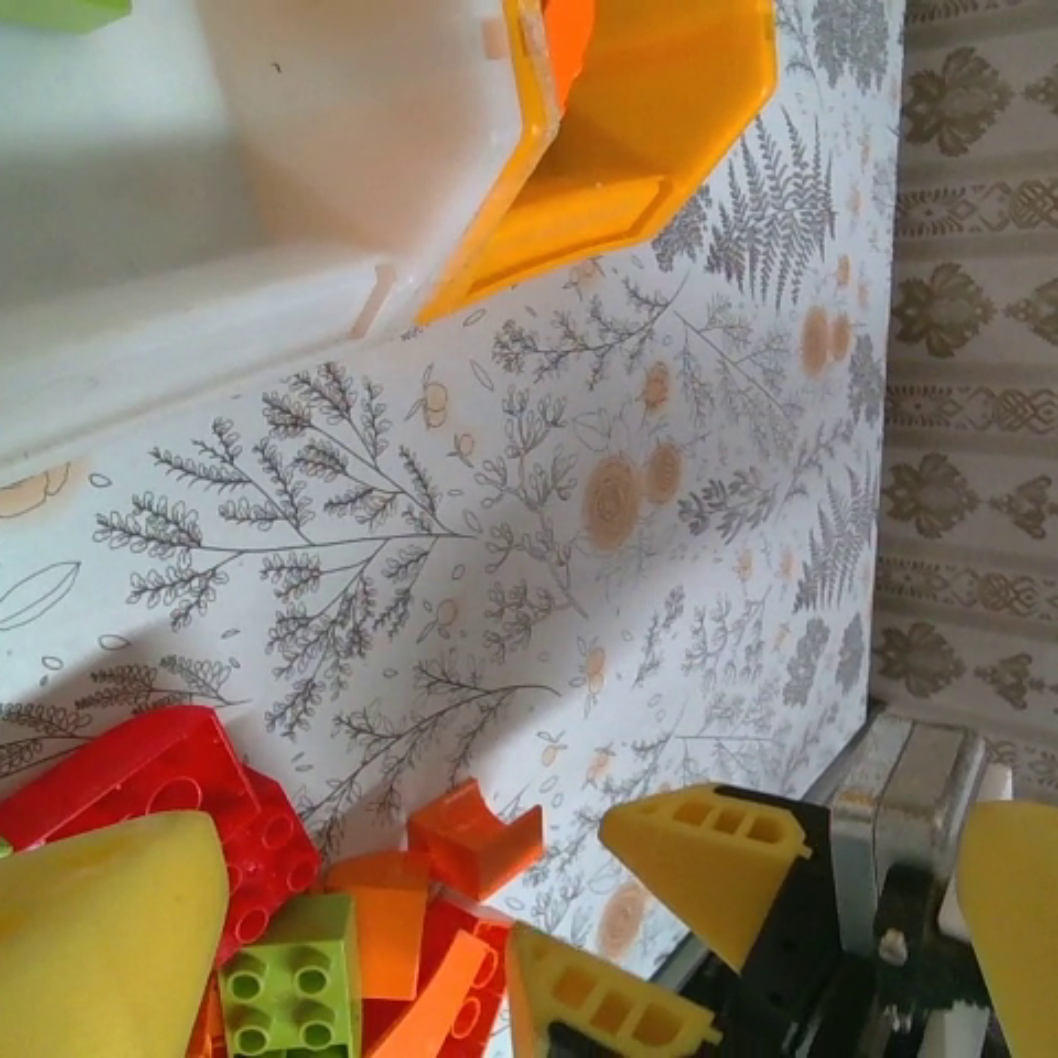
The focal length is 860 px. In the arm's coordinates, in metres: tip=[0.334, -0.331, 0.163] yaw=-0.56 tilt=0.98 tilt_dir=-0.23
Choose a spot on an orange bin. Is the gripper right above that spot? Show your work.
Orange bin: at (679, 76)
Where the gripper would land: (20, 632)
Error right in the image ≈ 0.170 m
Error up in the image ≈ 0.138 m
Image right, in the arm's axes = (cos(yaw), sin(yaw)) = (cos(-0.56), sin(-0.56)) = (0.847, -0.531)
Image up, in the arm's axes = (-sin(yaw), cos(yaw)) = (0.531, 0.847)
Move = error right × image right + error up × image up = 0.170 × (0.847, -0.531) + 0.138 × (0.531, 0.847) = (0.217, 0.027) m
Target = tip + move = (0.334, -0.331) + (0.217, 0.027) = (0.551, -0.304) m
Distance to move = √(0.217² + 0.027²) = 0.219 m
Lined up (within 0.02 m)? 0.219 ≥ 0.02, so no
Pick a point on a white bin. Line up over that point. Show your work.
White bin: at (144, 214)
Where the gripper would land: (20, 632)
Error right in the image ≈ 0.033 m
Error up in the image ≈ 0.087 m
Image right, in the arm's axes = (cos(yaw), sin(yaw)) = (cos(-0.56), sin(-0.56)) = (0.847, -0.531)
Image up, in the arm's axes = (-sin(yaw), cos(yaw)) = (0.531, 0.847)
Move = error right × image right + error up × image up = 0.033 × (0.847, -0.531) + 0.087 × (0.531, 0.847) = (0.074, 0.056) m
Target = tip + move = (0.334, -0.331) + (0.074, 0.056) = (0.408, -0.275) m
Distance to move = √(0.074² + 0.056²) = 0.093 m
Lined up already (within 0.02 m)? 0.093 ≥ 0.02, so no
